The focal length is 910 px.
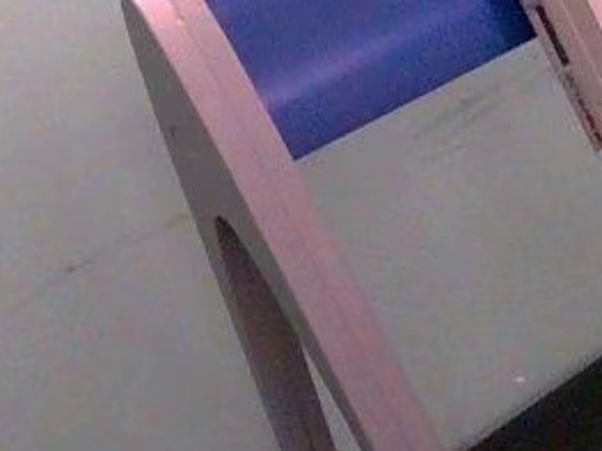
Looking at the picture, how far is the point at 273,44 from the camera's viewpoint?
0.715 ft

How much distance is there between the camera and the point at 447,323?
0.441m

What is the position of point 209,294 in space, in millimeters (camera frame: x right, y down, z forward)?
(-41, 30, 401)

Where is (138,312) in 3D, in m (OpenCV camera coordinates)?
(-0.071, 0.037, 0.391)

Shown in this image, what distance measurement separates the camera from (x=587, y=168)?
46.2cm

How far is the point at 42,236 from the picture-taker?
1.213ft

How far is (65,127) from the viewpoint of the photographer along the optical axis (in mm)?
367

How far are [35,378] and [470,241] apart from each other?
21.1 centimetres

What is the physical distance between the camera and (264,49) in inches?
8.55

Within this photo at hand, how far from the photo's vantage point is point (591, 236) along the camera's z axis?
466 mm

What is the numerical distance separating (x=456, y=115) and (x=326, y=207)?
0.078m

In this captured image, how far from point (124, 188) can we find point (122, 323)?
0.193 feet

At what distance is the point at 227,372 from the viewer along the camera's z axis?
0.410 m

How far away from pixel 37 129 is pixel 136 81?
1.81 inches

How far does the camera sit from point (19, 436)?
0.380m

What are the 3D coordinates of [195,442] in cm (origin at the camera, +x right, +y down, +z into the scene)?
(-4.8, 9.8, 40.9)
